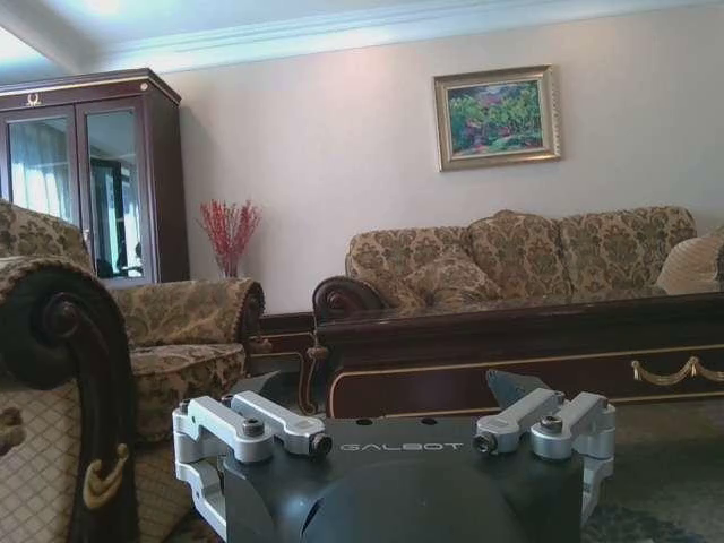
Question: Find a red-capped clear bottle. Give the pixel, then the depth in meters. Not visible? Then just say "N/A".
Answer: N/A

Question: Does this frame include the table?
Answer: Yes.

